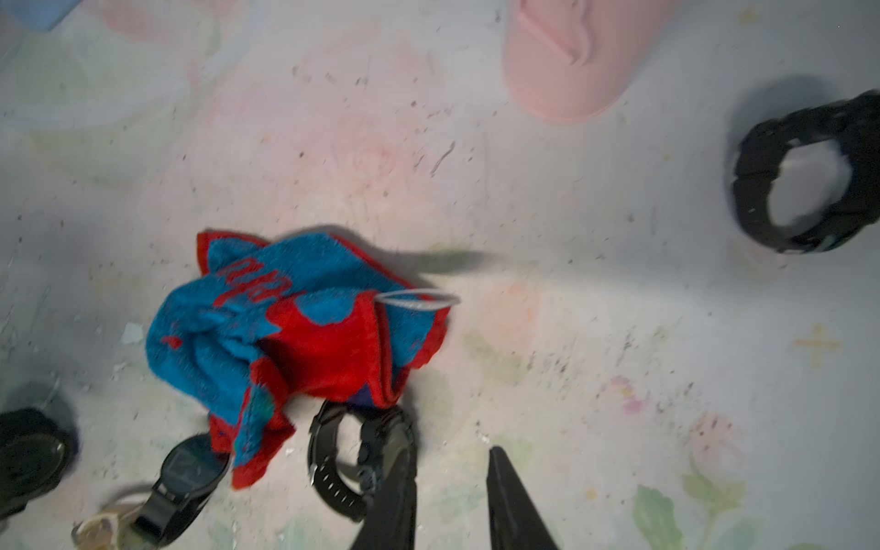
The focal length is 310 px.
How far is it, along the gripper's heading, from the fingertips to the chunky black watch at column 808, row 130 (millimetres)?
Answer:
About 137 mm
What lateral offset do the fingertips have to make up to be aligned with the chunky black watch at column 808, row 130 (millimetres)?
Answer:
Right 209 mm
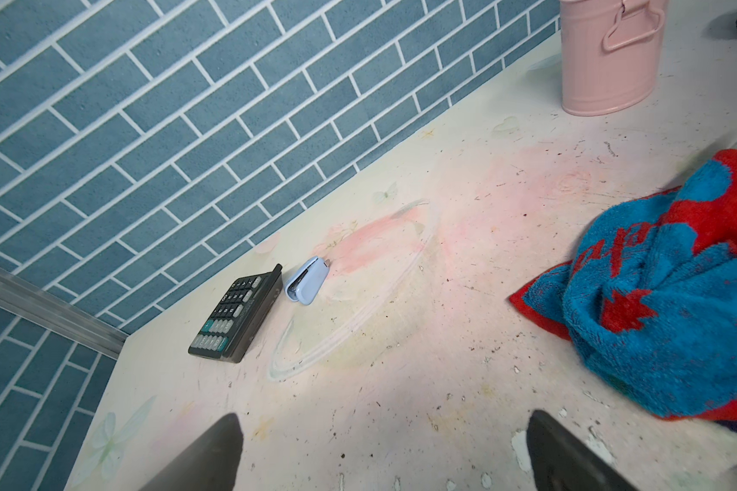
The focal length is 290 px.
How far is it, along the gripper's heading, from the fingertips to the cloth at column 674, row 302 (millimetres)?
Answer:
About 59 mm
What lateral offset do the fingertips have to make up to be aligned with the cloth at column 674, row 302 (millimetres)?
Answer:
Right 150 mm
